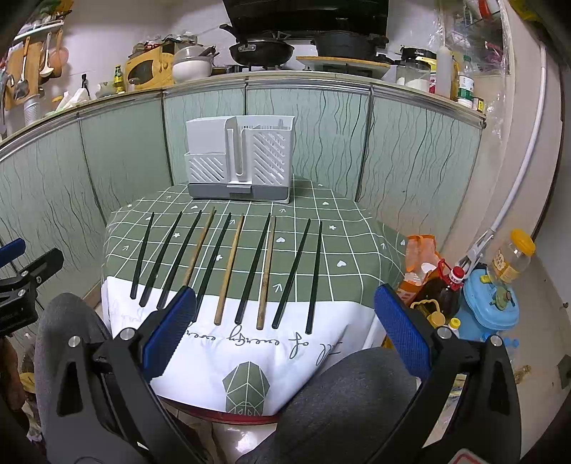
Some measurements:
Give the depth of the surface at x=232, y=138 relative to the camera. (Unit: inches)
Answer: about 16.4 in
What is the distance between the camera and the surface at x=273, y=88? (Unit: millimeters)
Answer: about 664 mm
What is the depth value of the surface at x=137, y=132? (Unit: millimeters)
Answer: about 735 mm
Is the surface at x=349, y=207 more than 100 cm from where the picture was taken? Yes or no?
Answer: no
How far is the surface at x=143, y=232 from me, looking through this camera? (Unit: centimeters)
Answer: about 37.5 cm
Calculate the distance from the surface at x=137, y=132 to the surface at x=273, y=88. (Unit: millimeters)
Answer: about 605 mm
